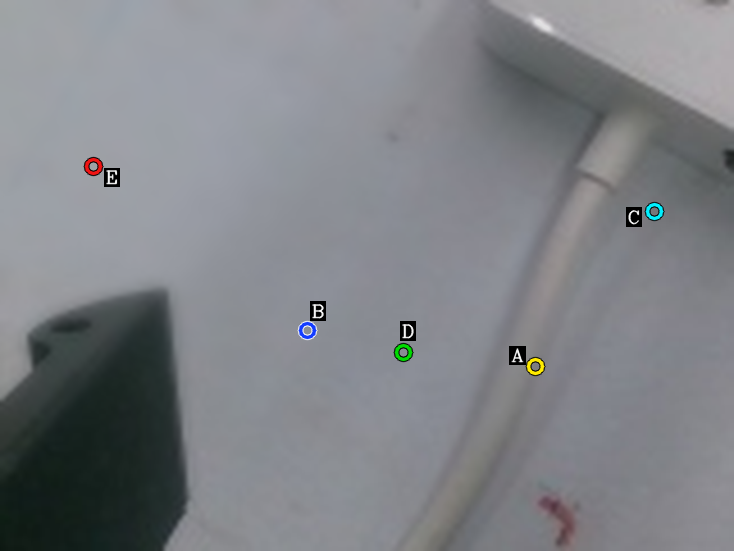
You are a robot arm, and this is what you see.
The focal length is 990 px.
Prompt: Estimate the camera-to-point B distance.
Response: 22.9 centimetres

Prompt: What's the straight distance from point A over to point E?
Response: 11.7 centimetres

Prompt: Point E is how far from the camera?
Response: 24.7 centimetres

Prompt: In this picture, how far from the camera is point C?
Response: 21.7 centimetres

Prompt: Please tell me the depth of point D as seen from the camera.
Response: 22.3 centimetres

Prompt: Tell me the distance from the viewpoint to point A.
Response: 21.4 centimetres

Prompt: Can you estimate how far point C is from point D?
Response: 6.4 centimetres

